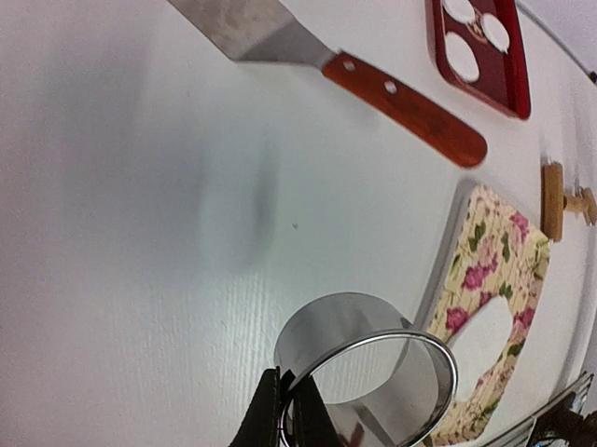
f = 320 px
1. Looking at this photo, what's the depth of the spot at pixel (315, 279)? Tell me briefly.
24.3 centimeters, roughly.
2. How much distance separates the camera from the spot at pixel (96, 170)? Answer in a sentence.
It's about 18.9 centimeters away.
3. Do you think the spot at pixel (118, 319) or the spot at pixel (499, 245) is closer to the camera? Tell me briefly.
The spot at pixel (118, 319), I think.
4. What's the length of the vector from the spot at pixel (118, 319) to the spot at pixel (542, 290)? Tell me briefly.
Straight line: 52.8 centimeters.
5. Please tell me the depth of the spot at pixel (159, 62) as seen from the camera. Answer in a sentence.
The depth is 19.9 centimeters.
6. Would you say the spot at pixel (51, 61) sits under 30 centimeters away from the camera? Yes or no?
yes
